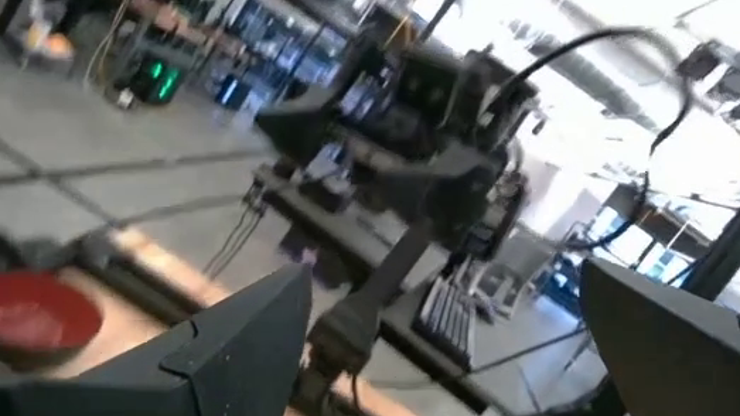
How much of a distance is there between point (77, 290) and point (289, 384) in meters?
0.513

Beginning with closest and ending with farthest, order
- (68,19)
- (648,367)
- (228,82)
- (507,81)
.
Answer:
(648,367), (507,81), (68,19), (228,82)

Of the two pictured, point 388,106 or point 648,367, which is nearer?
point 648,367

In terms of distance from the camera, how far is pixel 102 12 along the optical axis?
12.360ft

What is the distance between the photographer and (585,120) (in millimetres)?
4064

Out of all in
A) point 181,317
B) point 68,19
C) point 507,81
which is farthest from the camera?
point 68,19

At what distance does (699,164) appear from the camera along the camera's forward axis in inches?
150.03

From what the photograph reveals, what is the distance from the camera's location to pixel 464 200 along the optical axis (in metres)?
0.261

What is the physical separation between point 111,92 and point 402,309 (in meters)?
3.806

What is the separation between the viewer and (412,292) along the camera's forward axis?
3.753ft

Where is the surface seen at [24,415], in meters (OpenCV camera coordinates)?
(-0.028, 0.017, 0.039)

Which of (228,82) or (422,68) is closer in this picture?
(422,68)

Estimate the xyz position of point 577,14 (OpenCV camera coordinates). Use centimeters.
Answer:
(174.3, -161.8, 366.3)

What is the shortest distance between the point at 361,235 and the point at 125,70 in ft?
12.344

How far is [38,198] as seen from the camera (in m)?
2.235

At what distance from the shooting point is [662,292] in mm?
81

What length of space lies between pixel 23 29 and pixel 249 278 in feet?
8.691

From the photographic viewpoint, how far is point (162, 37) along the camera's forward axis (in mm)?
4087

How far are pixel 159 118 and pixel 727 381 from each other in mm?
4732

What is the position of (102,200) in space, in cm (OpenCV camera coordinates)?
(-143.4, -4.4, 254.8)

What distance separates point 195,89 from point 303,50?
4.226 feet

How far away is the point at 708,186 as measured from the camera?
3.864 metres

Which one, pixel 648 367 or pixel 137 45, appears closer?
pixel 648 367
